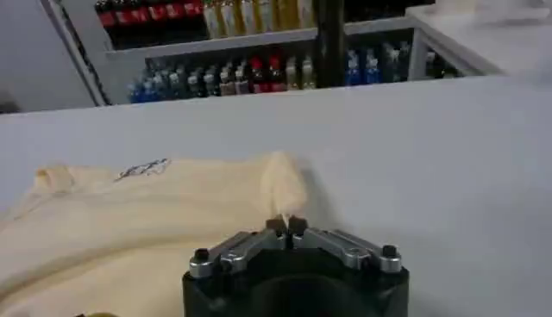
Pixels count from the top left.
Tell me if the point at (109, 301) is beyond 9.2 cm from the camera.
yes
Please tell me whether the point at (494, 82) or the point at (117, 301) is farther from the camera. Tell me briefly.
The point at (494, 82) is the more distant one.
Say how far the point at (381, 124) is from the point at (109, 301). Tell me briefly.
31.8 cm or so.
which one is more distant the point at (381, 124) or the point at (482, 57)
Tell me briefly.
The point at (482, 57), by depth.
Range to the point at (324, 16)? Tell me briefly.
The depth is 98.0 cm.
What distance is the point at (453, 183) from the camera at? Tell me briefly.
It's about 25.4 cm away.
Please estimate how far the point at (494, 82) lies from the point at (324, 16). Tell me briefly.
approx 71.1 cm
